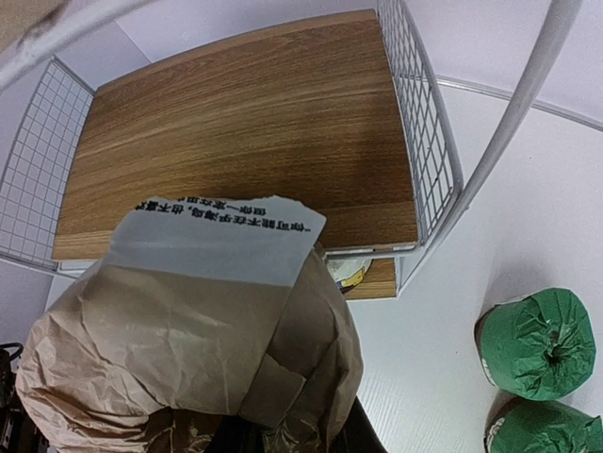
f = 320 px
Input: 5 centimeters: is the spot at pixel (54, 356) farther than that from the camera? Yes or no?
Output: Yes.
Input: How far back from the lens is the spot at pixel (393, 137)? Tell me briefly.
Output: Looks like 17.7 centimeters.
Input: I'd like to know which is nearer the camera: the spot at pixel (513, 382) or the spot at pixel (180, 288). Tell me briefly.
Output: Looks like the spot at pixel (180, 288).
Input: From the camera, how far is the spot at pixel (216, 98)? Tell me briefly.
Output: Estimated at 22.4 centimeters.
